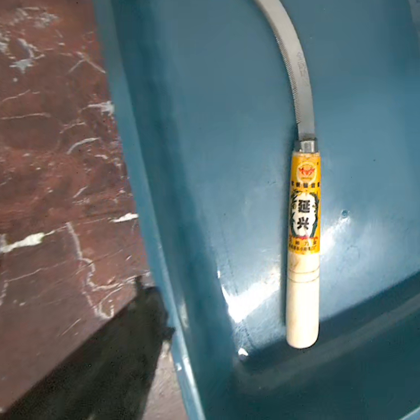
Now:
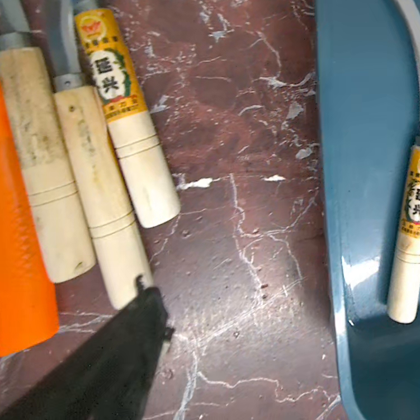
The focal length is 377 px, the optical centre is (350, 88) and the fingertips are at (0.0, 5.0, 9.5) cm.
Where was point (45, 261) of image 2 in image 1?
out of view
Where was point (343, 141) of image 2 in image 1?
[207, 160]
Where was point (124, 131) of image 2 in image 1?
out of view
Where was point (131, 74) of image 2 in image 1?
out of view
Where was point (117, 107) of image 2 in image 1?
out of view
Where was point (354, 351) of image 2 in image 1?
[240, 394]
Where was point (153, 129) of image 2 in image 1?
out of view
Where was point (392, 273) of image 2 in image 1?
[286, 295]
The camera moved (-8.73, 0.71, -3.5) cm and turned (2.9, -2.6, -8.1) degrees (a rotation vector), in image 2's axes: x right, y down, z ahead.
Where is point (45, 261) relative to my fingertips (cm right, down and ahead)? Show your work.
In image 1: out of view, so can't triangulate
Depth ≈ 21.4 cm
Right of the camera ≈ -17.4 cm
Down from the camera ≈ 9.2 cm
Offset = (right, down, depth) - fingertips = (-17.4, 9.2, 21.4) - (0.0, 5.0, 9.5) = (-17.4, 4.2, 11.9) cm
Would closing now pinch that exact spot? no
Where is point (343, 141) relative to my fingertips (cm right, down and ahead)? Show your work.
In image 1: (207, 160)
Lens distortion: small
Corrected for the turn = (207, 160) rotated by (-2.9, 2.6, 8.1) degrees = (215, 159)
Parallax in x = 215 - 343 = -128 px
Pixels from centre = 215 - 350 = -135 px
Depth = (focal length * move right - pixels from centre * move ahead) / parallax = (377 * (-8.73) - (-135) * (-3.5)) / (-128) = (-3291.21 - 472.5) / (-128) = -3763.71 / (-128) = 29.4 cm
Right of the camera ≈ -0.5 cm
Down from the camera ≈ 3.8 cm
Offset = (right, down, depth) - fingertips = (-0.5, 3.8, 29.4) - (0.0, 5.0, 9.5) = (-0.5, -1.2, 19.9) cm
Would closing now pinch that exact spot? no
